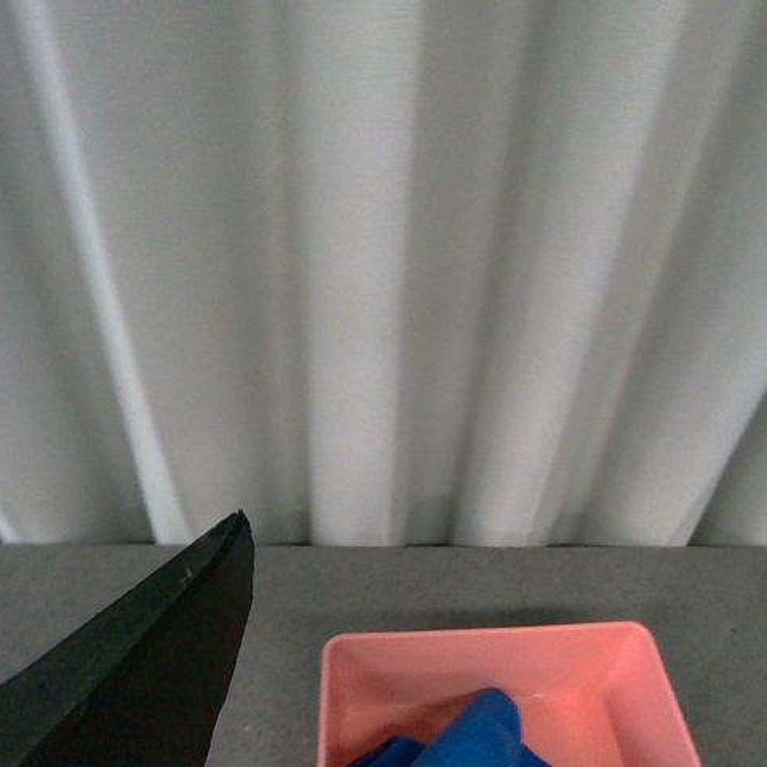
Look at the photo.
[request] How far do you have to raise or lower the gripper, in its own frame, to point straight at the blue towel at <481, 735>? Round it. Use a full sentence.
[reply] In the end effector's frame, the vertical correction needed to align with the blue towel at <481, 735> is 38 centimeters down.
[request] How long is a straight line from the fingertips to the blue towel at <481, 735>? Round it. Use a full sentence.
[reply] The distance from the fingertips to the blue towel at <481, 735> is 43 centimeters.
